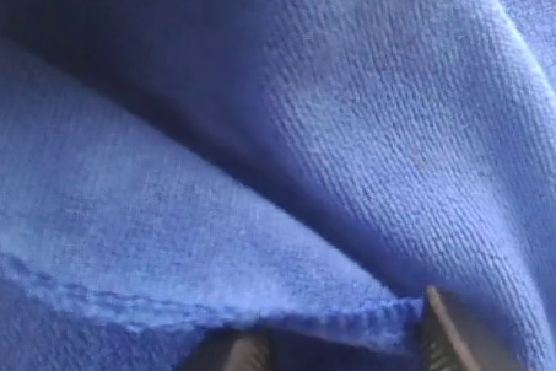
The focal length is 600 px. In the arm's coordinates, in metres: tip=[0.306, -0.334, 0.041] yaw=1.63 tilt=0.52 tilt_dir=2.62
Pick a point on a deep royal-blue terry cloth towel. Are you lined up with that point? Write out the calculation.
Deep royal-blue terry cloth towel: at (354, 128)
Going straight down, the gripper lands at: (346, 335)
Offset right in the image: about -0.004 m
Offset up in the image: about 0.038 m
Image right, in the arm's axes = (cos(yaw), sin(yaw)) = (cos(1.63), sin(1.63)) = (-0.059, 0.998)
Image up, in the arm's axes = (-sin(yaw), cos(yaw)) = (-0.998, -0.059)
Move = offset right * image right + offset up * image up = -0.004 * (-0.059, 0.998) + 0.038 * (-0.998, -0.059) = (-0.038, -0.006) m
New position = tip + move = (0.306, -0.334) + (-0.038, -0.006) = (0.268, -0.340) m
Length of the move = sqrt((-0.038)^2 + (-0.006)^2) = 0.038 m
Lined up (within 0.02 m)? 0.038 >= 0.02, so no
